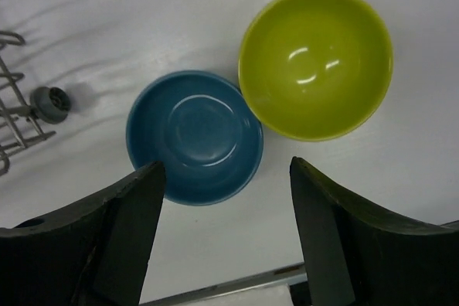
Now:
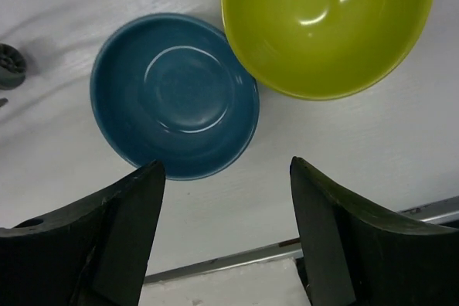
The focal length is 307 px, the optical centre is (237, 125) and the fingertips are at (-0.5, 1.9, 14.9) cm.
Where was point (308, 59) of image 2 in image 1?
[303, 109]
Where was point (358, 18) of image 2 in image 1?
[340, 81]
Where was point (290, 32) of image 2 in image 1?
[289, 88]
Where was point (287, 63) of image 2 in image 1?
[287, 112]
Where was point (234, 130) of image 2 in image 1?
[240, 164]
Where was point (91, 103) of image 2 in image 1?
[126, 139]
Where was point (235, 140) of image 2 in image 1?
[241, 172]
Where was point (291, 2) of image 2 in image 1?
[290, 66]
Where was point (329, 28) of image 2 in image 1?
[318, 86]
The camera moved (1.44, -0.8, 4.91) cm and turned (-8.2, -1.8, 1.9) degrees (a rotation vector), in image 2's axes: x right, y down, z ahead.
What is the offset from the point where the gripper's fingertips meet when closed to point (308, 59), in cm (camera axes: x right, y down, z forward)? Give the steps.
In image 1: (303, 109)
Lens distortion: small
Without the rotation = (303, 109) rotated by (8.2, 1.8, -1.9) degrees = (313, 62)
Parallax in x = 313 - 308 = 5 px, too small to triangulate
Depth ≈ 20.3 cm
Right of the camera = (x - centre x) × depth / focal length = (308 - 237) × 20.3 / 307 = 4.7 cm
Down from the camera = (y - centre y) × depth / focal length = (59 - 125) × 20.3 / 307 = -4.4 cm
Offset = (right, down, depth) - fingertips = (4.7, -4.4, 20.3) - (-0.5, 1.9, 14.9) = (5.2, -6.3, 5.4) cm
Between the fingers? no
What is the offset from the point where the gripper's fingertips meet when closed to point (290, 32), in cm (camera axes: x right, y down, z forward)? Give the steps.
In image 1: (289, 88)
Lens distortion: small
Without the rotation = (289, 88) rotated by (8.2, 1.8, -1.9) degrees = (299, 40)
Parallax in x = 299 - 290 = 9 px, too small to triangulate
Depth ≈ 20.4 cm
Right of the camera = (x - centre x) × depth / focal length = (290 - 237) × 20.4 / 307 = 3.5 cm
Down from the camera = (y - centre y) × depth / focal length = (32 - 125) × 20.4 / 307 = -6.2 cm
Offset = (right, down, depth) - fingertips = (3.5, -6.2, 20.4) - (-0.5, 1.9, 14.9) = (4.0, -8.1, 5.5) cm
Between the fingers? no
